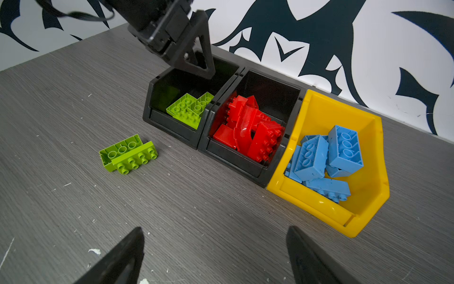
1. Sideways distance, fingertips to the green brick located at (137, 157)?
5.3 in left
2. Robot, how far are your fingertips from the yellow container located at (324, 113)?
11.1 in
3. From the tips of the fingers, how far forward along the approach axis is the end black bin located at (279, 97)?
9.9 in
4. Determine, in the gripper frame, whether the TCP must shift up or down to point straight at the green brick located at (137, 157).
down
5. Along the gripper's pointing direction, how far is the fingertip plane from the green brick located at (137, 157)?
6.2 in
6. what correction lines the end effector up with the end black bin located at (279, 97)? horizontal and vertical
4.5 in right; 0.9 in up
